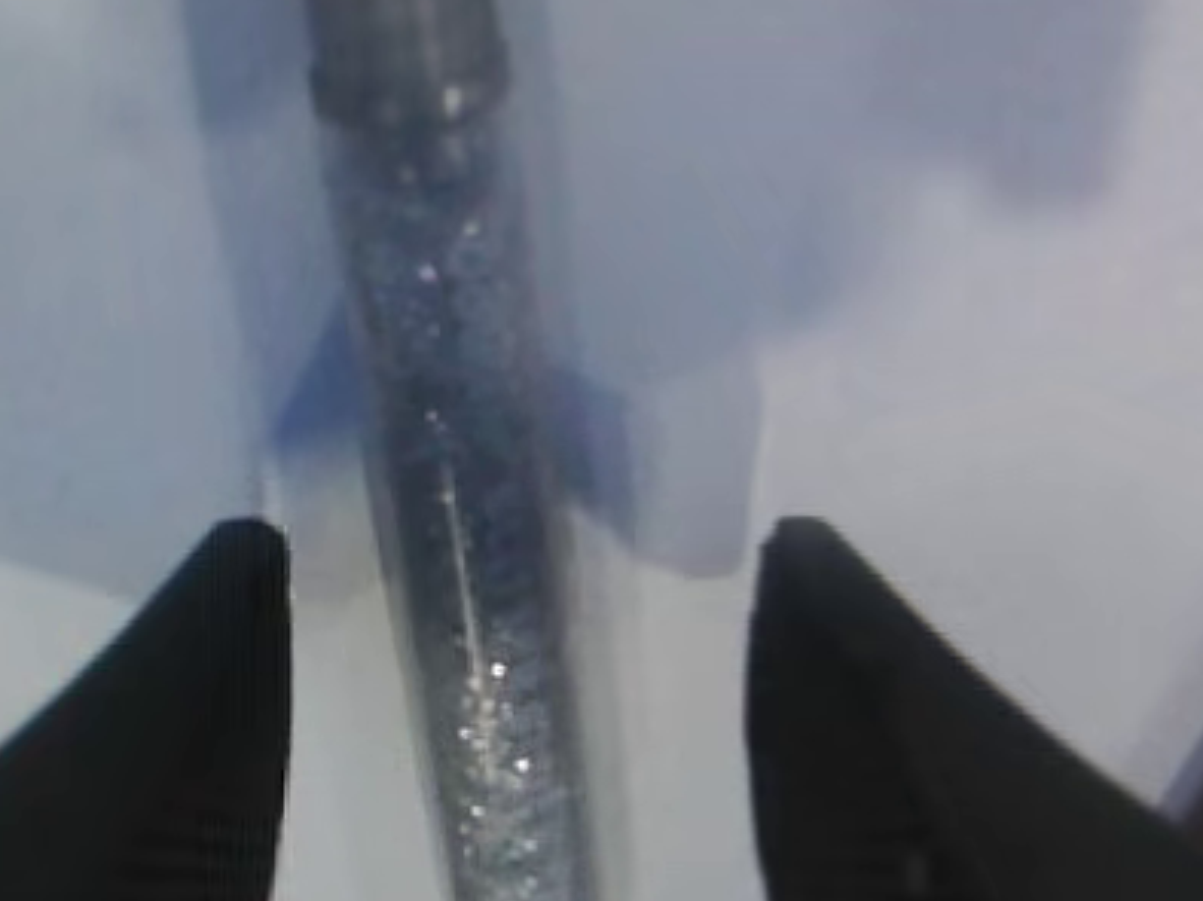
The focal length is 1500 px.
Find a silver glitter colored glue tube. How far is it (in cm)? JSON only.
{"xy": [407, 190], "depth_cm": 10.4}
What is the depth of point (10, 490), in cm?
12.1
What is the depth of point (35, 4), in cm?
10.4
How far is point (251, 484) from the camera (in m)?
0.123
